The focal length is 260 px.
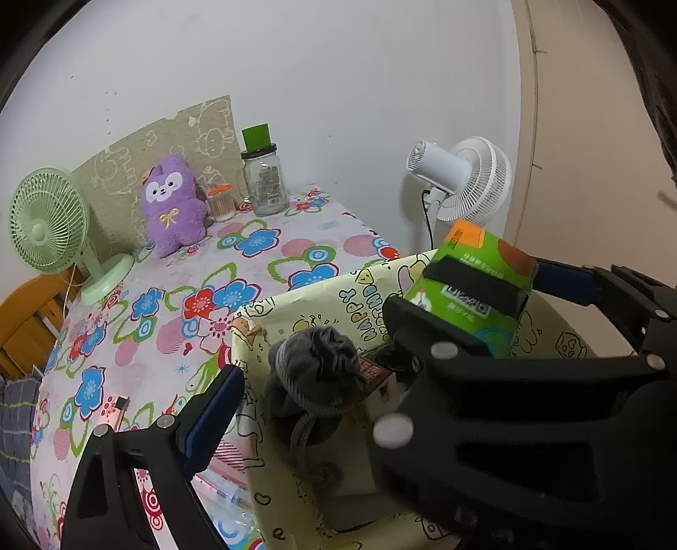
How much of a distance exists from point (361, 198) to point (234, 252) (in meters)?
0.447

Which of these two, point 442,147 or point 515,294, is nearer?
point 515,294

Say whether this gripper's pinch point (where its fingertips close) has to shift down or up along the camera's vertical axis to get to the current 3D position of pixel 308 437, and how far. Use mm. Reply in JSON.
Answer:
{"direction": "down", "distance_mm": 37}

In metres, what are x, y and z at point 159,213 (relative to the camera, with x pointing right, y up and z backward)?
(-0.360, 0.164, -0.406)

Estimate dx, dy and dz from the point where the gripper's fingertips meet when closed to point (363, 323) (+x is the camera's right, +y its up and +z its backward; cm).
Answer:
(1.7, 1.5, -6.0)

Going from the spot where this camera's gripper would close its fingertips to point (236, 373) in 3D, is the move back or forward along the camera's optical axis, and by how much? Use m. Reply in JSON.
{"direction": "back", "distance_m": 0.029}

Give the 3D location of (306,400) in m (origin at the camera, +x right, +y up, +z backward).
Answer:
(-0.015, -0.045, -0.106)

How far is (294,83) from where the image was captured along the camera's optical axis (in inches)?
17.76

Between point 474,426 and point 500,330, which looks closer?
point 474,426

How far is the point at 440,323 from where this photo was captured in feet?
0.246

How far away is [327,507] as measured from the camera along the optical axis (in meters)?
0.132

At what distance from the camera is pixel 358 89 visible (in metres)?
0.511

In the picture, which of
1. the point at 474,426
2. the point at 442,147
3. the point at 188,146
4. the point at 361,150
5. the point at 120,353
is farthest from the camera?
the point at 442,147

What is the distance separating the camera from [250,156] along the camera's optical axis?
0.417m

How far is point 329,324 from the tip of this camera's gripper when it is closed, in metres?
0.054

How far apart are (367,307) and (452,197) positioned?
58.3 centimetres

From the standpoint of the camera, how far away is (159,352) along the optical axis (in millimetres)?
260

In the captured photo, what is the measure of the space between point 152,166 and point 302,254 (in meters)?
0.452

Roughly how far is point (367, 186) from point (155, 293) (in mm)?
607

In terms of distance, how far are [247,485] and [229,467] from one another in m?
0.115

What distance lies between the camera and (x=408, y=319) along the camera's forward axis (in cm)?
8.6

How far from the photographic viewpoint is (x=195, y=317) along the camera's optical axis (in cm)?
30.0

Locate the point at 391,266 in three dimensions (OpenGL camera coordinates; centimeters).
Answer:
(3.4, 2.0, -17.5)

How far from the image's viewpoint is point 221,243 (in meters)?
0.443

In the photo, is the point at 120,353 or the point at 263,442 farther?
the point at 120,353

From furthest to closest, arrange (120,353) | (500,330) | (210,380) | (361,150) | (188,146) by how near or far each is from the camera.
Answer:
(361,150)
(188,146)
(120,353)
(210,380)
(500,330)

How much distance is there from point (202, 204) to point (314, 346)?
49.0cm
